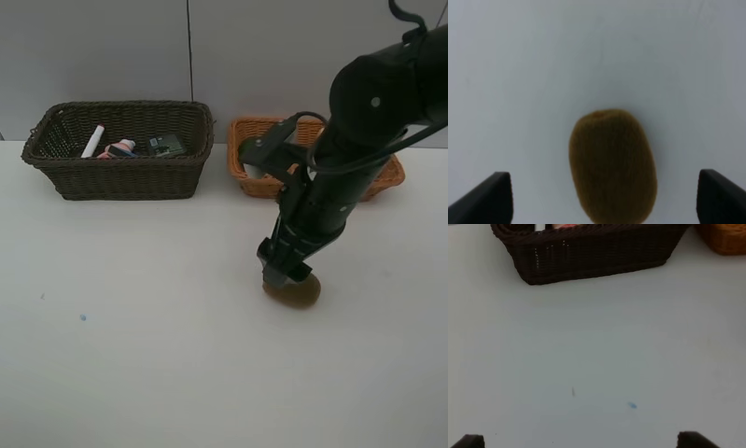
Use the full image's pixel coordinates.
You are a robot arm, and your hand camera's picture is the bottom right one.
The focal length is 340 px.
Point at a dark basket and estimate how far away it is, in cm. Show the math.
Position in the image: (589, 255)
Edges: (510, 254), (670, 254)
Size in the image = 670 - 510 = 160 px
True size ~ 25.0 cm
Distance = focal length * true size / size in the image = 340 * 25.0 / 160 = 53.1 cm
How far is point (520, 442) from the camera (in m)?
0.383
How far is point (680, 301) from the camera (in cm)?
52.8
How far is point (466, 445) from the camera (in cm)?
10.8
